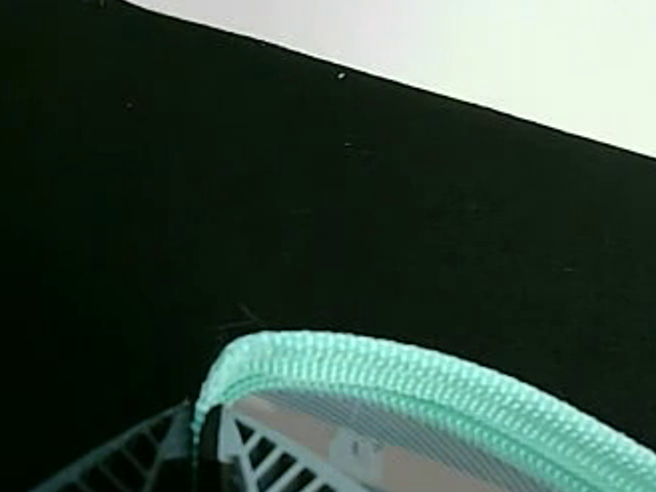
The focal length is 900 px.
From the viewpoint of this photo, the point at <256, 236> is 274 millimetres away.
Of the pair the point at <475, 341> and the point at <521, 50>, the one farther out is the point at <521, 50>.
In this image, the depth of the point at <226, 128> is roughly 284 millimetres.
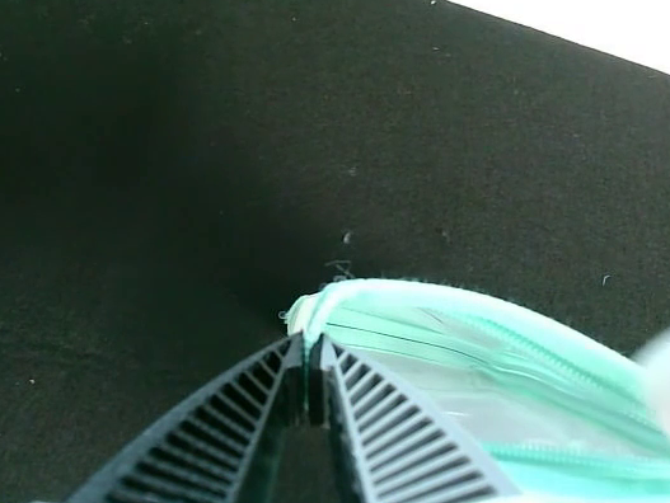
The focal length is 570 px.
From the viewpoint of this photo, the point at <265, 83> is 302 millimetres away.
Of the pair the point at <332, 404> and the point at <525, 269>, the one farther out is the point at <525, 269>.
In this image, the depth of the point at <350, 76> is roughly 309 millimetres.
